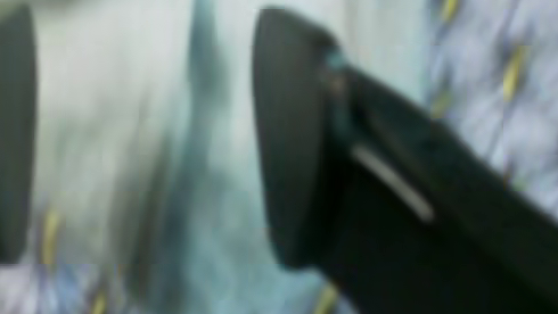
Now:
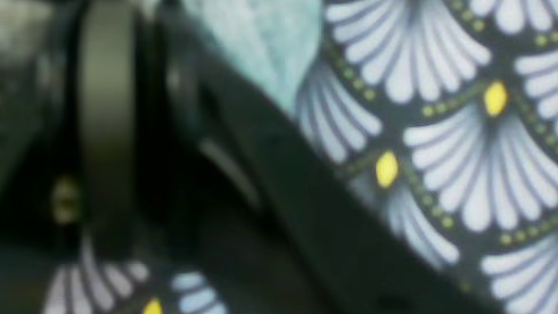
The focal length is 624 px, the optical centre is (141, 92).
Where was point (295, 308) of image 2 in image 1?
on the gripper
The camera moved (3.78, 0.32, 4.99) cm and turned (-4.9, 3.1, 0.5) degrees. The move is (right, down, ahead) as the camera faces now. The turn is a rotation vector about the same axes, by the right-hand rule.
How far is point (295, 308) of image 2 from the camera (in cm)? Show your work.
In image 1: it moves with the camera, so can't triangulate
Estimated depth ≈ 6.6 cm
